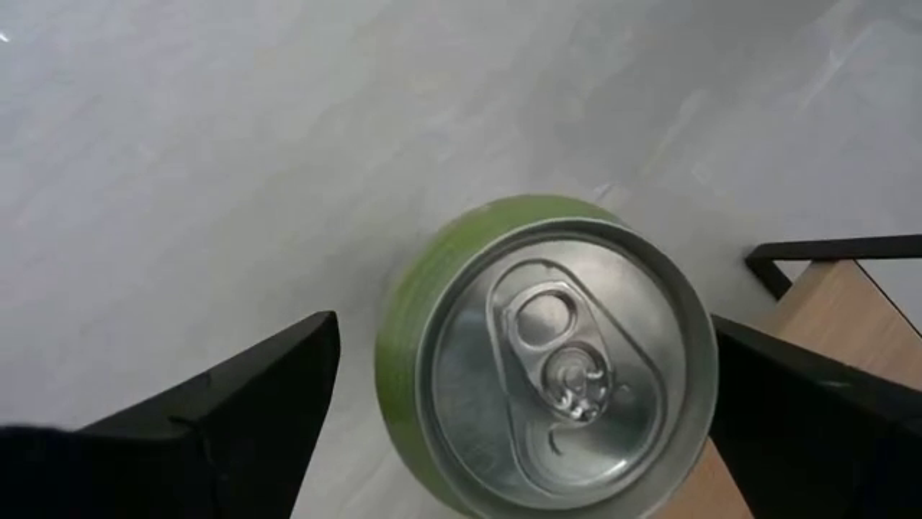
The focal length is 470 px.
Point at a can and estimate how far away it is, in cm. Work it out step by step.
Pixel: (545, 348)
Endpoints: (376, 356), (716, 356)
Size in pixels = 716 - 376 = 340 px
True size ~ 6.7 cm
Depth = focal length * true size / size in pixels = 470 * 6.7 / 340 = 9.3 cm
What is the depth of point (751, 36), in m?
0.231
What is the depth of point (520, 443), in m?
0.085
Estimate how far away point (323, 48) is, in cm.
19.3
